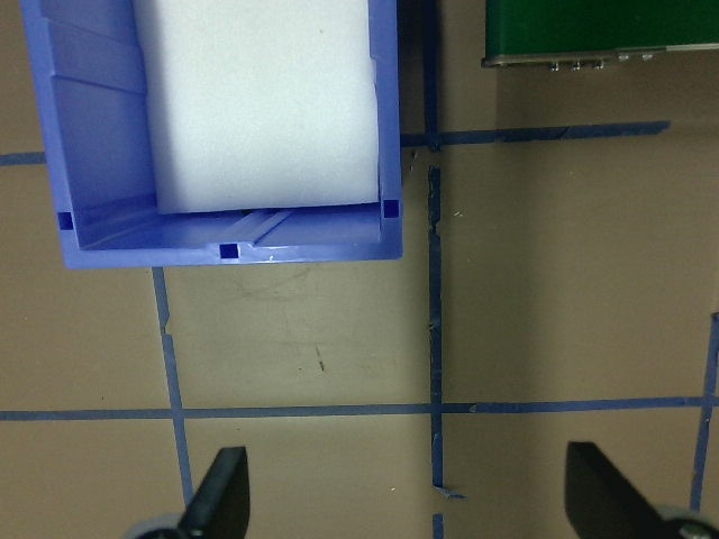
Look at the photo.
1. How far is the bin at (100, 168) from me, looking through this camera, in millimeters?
328
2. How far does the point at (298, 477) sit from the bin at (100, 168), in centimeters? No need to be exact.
33
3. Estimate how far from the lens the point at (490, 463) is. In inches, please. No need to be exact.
19
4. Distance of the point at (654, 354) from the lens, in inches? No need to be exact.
18
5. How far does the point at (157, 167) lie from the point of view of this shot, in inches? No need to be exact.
15
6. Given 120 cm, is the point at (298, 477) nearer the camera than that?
yep
